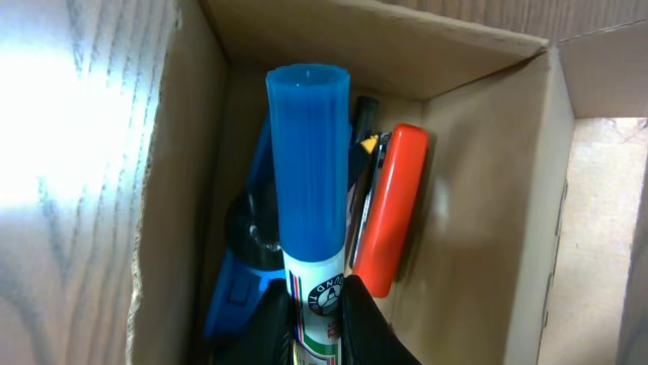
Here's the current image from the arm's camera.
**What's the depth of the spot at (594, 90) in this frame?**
It's roughly 0.171 meters from the lens.

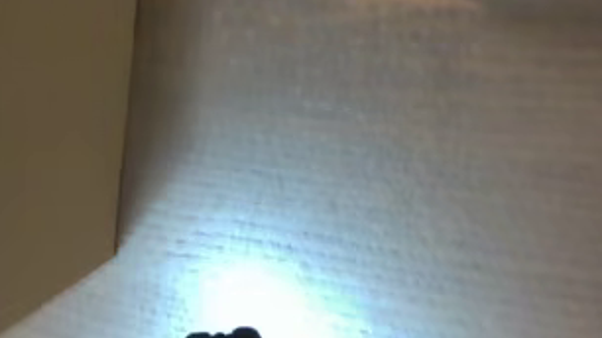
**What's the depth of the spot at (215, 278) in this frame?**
It's roughly 0.239 meters from the lens.

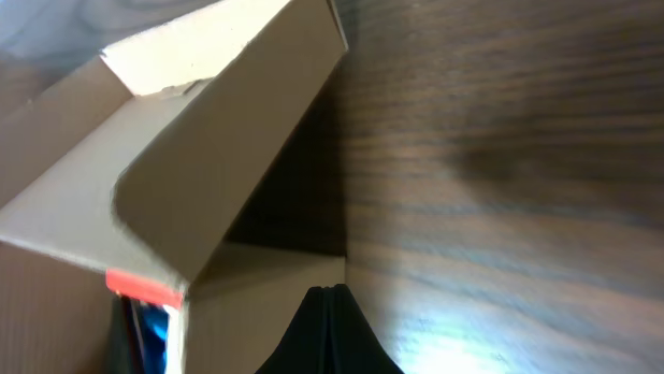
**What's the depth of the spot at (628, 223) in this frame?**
It's roughly 0.125 meters from the lens.

